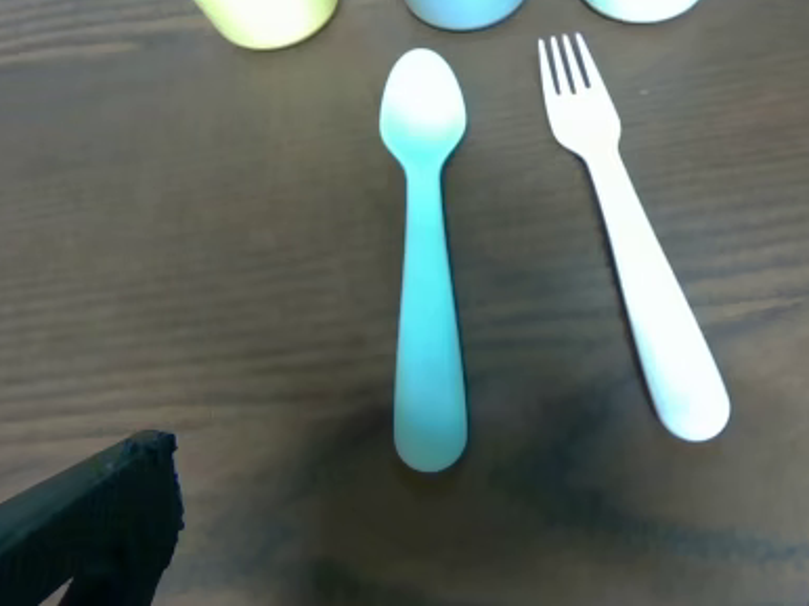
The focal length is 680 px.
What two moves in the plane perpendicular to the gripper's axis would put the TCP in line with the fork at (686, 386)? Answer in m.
0.059 m right, 0.060 m down
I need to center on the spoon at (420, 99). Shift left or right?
left
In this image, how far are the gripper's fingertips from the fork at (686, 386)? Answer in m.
0.125 m
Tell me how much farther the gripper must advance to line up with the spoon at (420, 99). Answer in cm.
19.0 cm
